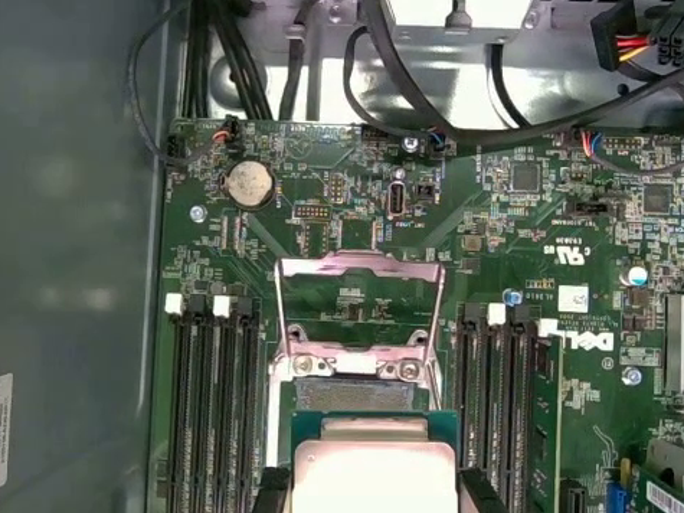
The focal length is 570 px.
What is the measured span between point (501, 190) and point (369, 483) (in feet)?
0.507

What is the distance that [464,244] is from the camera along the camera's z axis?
0.253 meters

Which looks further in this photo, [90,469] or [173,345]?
[173,345]

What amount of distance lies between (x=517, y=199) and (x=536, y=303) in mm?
47

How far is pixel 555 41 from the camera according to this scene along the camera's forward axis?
269 millimetres

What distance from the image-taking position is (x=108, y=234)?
211 millimetres

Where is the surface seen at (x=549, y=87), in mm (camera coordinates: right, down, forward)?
(98, -80, 268)

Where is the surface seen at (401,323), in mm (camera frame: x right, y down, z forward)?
(26, 30, 253)

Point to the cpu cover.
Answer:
(359, 262)

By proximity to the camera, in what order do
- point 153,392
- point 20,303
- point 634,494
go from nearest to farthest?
point 20,303 < point 634,494 < point 153,392

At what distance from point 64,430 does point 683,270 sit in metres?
0.254

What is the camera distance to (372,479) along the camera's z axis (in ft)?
0.471

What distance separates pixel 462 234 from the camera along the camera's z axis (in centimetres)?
25.4

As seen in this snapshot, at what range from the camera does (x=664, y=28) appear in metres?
0.169

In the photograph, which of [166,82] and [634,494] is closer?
[634,494]

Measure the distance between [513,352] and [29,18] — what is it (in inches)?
8.34

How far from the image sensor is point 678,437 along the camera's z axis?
246 millimetres

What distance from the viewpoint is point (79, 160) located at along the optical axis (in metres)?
0.185
